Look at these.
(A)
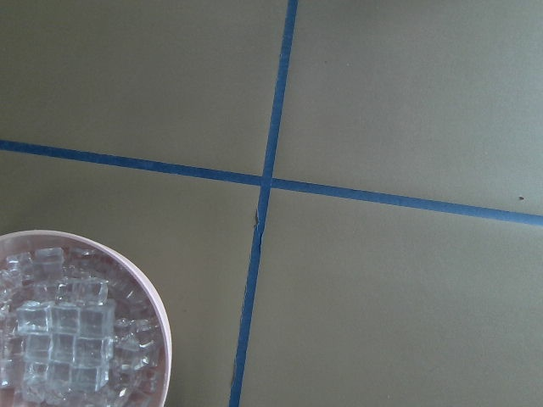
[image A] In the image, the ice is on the left.
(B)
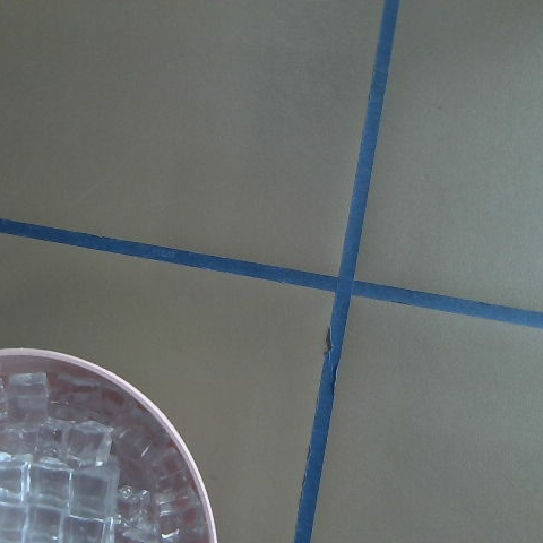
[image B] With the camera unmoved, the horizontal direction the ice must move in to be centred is right.
